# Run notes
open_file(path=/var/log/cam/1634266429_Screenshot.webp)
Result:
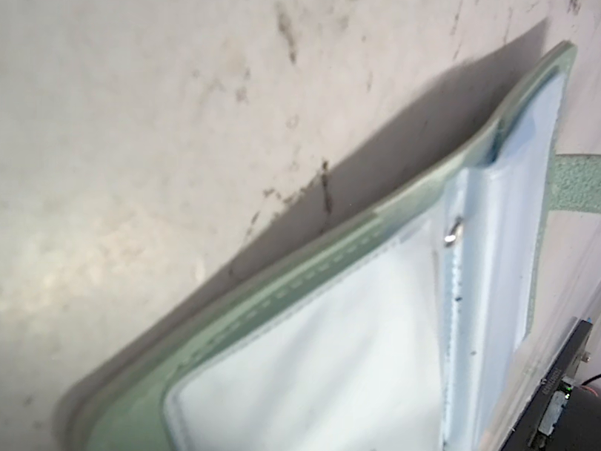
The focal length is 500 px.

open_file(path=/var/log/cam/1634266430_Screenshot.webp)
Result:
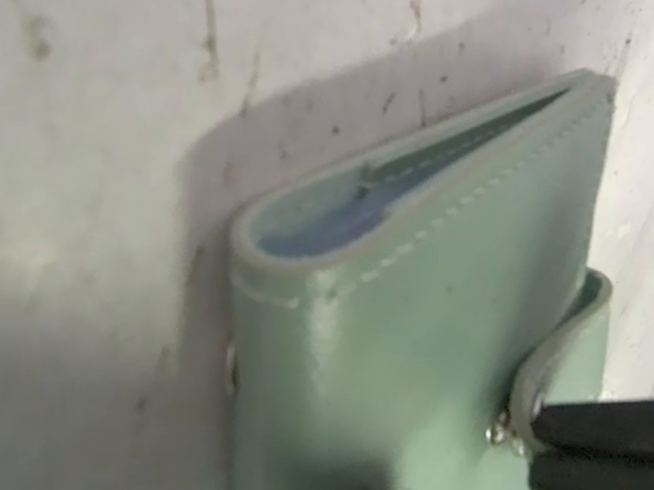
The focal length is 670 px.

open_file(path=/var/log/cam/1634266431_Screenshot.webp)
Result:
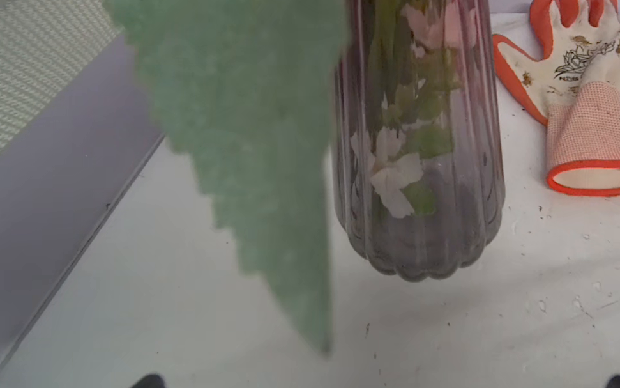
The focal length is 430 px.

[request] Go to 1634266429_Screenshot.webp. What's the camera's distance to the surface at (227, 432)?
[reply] 3 inches
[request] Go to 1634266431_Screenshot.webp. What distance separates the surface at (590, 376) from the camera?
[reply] 8 inches
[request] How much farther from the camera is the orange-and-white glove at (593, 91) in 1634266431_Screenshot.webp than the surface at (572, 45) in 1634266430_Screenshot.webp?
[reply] 7 inches
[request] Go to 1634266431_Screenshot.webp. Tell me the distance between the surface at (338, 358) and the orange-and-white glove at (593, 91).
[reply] 9 inches
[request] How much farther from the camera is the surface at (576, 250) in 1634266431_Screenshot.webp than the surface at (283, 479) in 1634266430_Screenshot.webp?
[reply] 6 inches
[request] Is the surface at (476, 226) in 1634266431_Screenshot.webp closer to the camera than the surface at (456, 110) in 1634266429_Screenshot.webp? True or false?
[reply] false
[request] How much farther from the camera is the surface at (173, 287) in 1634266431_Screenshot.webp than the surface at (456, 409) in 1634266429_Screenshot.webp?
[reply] 5 inches
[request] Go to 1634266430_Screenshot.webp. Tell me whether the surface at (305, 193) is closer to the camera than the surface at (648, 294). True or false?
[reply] true
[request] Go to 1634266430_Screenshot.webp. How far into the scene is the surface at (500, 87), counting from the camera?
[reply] 4 inches
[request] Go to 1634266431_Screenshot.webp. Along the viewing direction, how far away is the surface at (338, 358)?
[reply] 9 inches
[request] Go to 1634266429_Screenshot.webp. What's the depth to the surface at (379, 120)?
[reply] 3 inches
